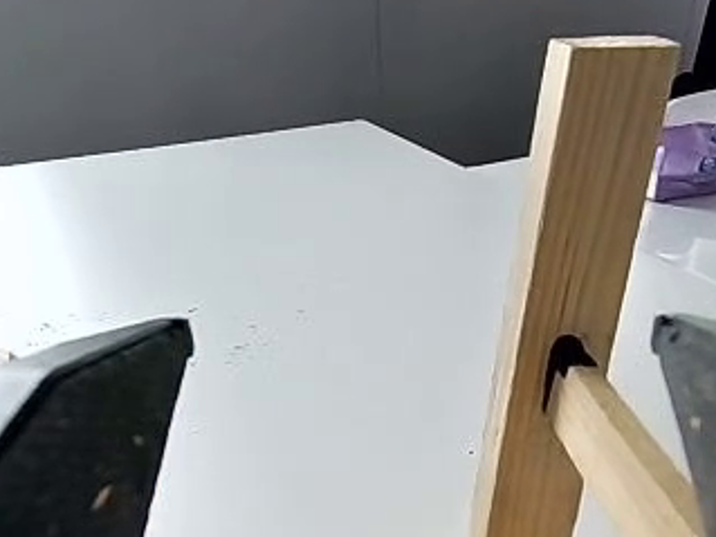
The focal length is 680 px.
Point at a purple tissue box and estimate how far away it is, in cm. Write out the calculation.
Location: (699, 156)
Edge pixels: (694, 196), (707, 123)
Span in the image = √((707 - 694)² + (196 - 123)²) = 74 px
Actual span ≈ 8.1 cm
Distance from the camera = focal length · actual span / span in the image = 680 · 8.1 / 74 = 74.4 cm
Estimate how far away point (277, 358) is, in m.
0.460
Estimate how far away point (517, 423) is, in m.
0.203
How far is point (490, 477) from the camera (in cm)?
21.4
